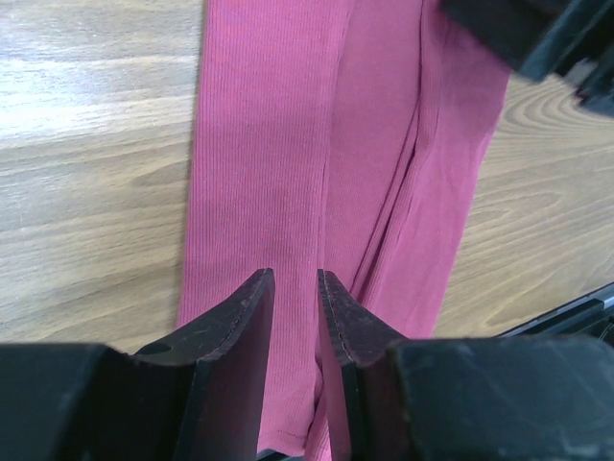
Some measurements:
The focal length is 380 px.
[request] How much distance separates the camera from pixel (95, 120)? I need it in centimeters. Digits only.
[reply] 16.6
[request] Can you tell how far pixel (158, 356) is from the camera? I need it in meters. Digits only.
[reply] 0.067
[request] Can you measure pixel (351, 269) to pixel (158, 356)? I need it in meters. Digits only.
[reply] 0.177
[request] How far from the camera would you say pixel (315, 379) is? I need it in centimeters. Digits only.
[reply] 23.2
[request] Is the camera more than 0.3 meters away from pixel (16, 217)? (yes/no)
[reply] no
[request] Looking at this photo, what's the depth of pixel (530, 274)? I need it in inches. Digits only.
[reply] 13.0
